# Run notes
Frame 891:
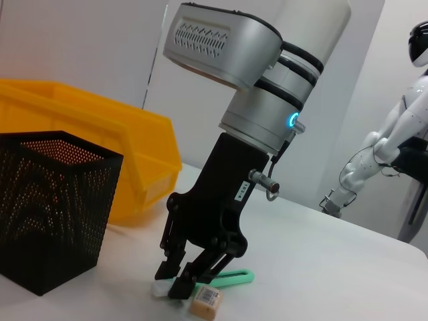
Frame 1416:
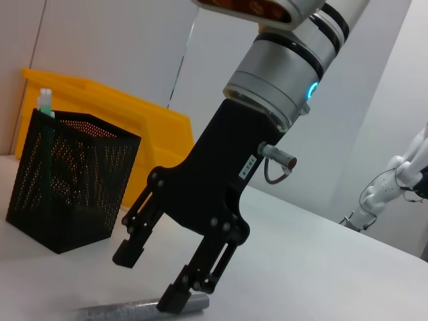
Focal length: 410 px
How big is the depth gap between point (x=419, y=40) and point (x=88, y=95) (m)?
1.824m
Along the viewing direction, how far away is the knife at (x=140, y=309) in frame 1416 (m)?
0.299m
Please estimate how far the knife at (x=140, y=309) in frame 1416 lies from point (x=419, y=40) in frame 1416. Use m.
2.496m
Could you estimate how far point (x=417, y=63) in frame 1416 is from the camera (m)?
2.332m
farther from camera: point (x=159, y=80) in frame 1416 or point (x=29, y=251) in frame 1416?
point (x=159, y=80) in frame 1416
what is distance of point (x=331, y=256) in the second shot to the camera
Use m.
0.595m
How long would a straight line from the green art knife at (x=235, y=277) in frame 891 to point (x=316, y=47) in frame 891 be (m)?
0.240m
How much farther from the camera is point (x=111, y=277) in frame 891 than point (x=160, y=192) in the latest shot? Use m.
0.091m
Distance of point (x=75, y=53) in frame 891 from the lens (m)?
0.623m
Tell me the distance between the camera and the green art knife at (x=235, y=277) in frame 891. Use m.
0.422m
